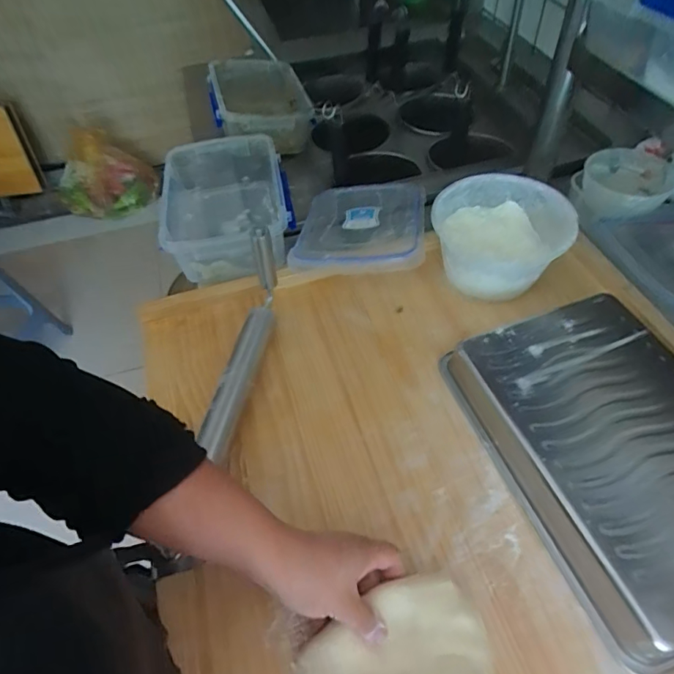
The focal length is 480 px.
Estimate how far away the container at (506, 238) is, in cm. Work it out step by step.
Edge pixels: (432, 226), (578, 226)
True size ≈ 18.5 cm
Size in the image = 578 − 432 = 146 px
Distance from the camera = focal length × true size ÷ size in the image = 480 × 18.5 ÷ 146 = 60.8 cm
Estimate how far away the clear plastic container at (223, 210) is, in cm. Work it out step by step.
Edge pixels: (223, 137), (223, 282)
True size ≈ 22.7 cm
Size in the image = 282 − 137 = 145 px
Distance from the camera = focal length × true size ÷ size in the image = 480 × 22.7 ÷ 145 = 75.1 cm
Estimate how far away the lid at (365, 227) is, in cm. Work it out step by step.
Edge pixels: (287, 254), (424, 245)
True size ≈ 20.1 cm
Size in the image = √((424 − 287)² + (254 − 245)²) = 137 px
Distance from the camera = focal length × true size ÷ size in the image = 480 × 20.1 ÷ 137 = 70.4 cm
